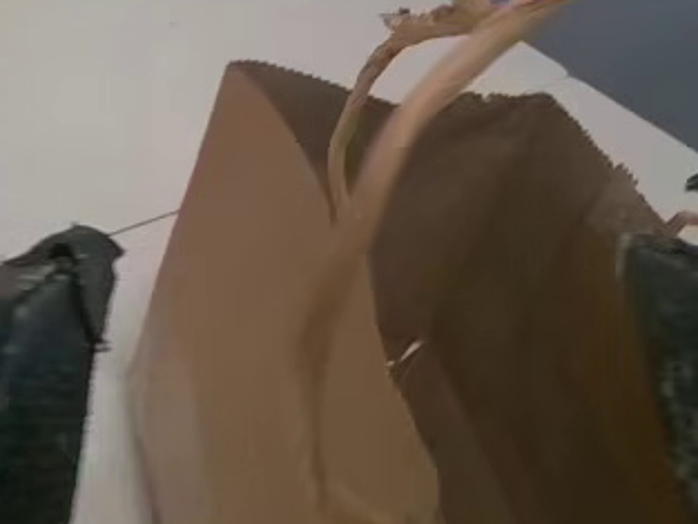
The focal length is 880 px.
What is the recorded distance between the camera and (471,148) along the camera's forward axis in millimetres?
254

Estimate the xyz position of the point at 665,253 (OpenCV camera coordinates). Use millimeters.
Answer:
(33, -1, 94)

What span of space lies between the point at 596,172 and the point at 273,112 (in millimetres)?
93

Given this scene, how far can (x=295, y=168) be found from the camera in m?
0.17

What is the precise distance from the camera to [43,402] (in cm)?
7.9

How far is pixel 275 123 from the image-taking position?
17.9cm

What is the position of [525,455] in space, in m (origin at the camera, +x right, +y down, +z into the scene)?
(0.050, 0.056, 0.264)

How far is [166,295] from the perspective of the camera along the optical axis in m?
0.24

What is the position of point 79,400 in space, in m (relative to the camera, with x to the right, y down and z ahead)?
(-0.027, 0.014, 0.089)

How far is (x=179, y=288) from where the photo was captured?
0.23m

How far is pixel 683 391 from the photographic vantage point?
0.287 feet

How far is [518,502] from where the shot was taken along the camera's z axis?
0.878ft

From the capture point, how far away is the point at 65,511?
0.279ft
